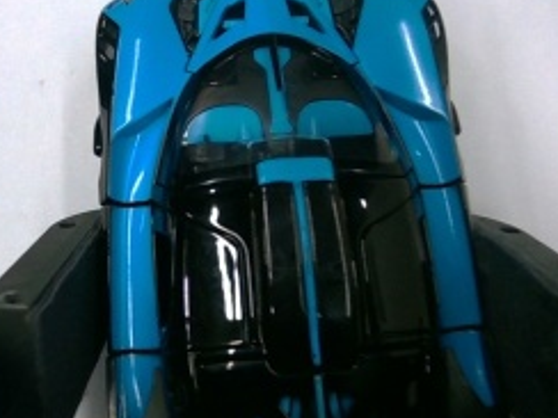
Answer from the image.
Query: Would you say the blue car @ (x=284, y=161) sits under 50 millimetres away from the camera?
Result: No
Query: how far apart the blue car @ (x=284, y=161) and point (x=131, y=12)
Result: ~50 millimetres
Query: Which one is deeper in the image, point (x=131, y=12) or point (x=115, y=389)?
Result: Point (x=131, y=12)
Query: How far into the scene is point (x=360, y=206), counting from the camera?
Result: ~79 millimetres
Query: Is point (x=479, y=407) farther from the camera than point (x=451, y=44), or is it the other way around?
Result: Point (x=451, y=44)
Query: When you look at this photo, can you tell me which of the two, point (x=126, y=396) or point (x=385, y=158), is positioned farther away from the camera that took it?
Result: Point (x=385, y=158)
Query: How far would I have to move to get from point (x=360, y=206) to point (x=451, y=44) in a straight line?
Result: ~68 millimetres
